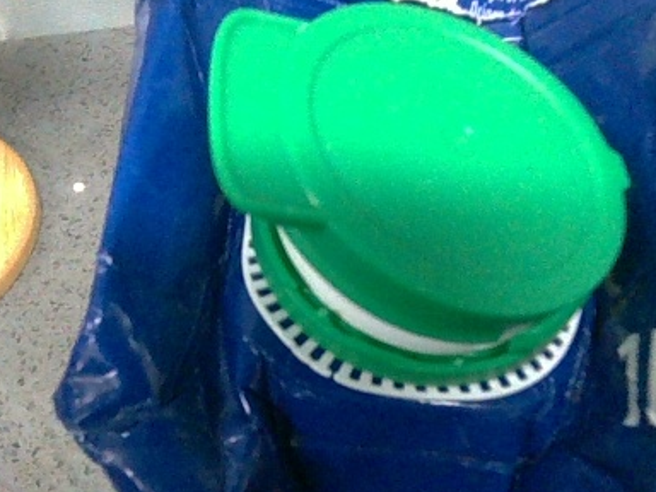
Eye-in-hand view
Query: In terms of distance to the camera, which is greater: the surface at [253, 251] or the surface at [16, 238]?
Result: The surface at [16, 238]
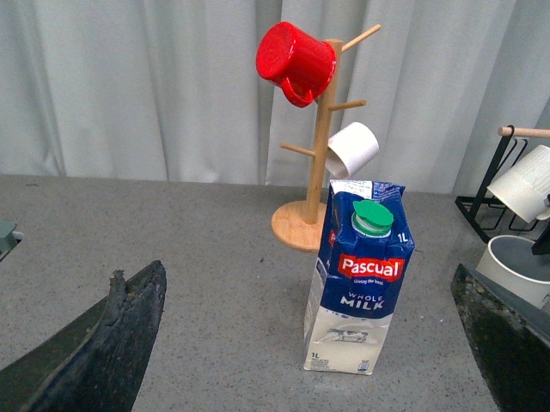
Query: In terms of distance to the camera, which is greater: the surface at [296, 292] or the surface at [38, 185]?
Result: The surface at [38, 185]
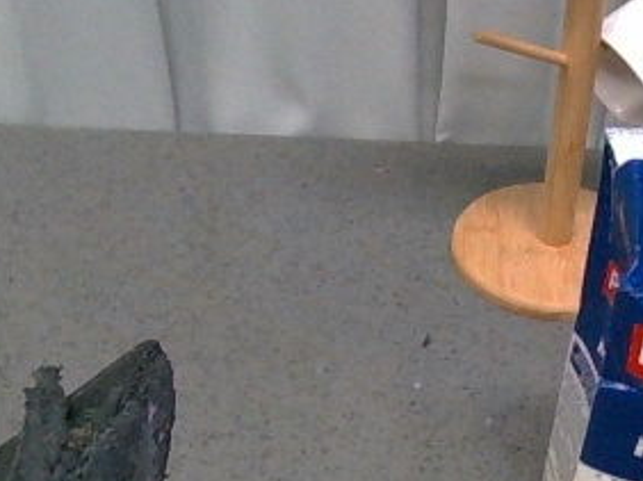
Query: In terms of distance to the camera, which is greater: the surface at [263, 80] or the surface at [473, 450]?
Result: The surface at [263, 80]
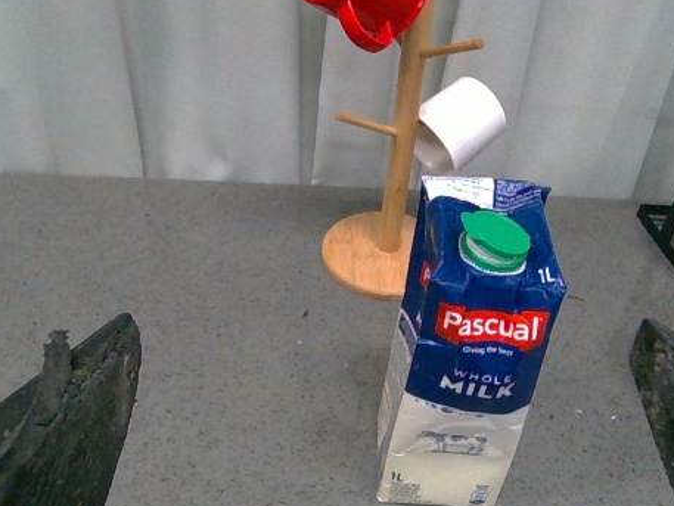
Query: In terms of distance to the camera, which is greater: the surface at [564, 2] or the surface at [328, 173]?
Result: The surface at [328, 173]
